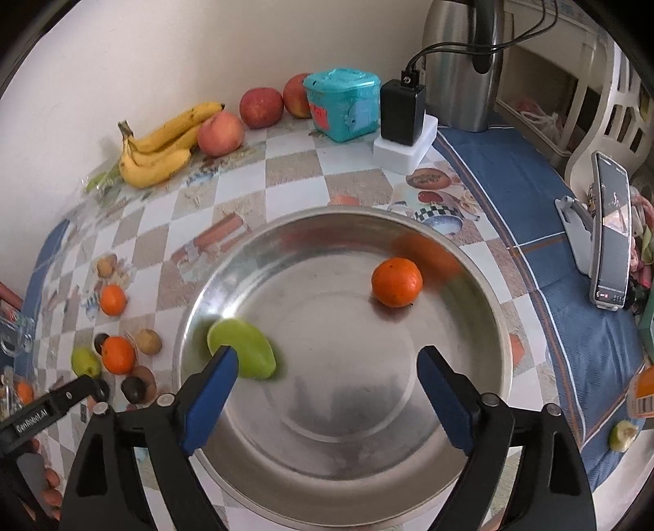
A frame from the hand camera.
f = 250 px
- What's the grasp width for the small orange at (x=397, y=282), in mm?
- About 37 mm.
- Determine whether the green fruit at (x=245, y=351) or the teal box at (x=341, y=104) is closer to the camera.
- The green fruit.
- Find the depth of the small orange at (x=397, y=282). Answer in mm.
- About 163 mm.
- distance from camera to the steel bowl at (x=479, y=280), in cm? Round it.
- About 15 cm.
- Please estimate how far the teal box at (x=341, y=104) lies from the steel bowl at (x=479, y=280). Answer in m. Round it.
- About 0.24 m.
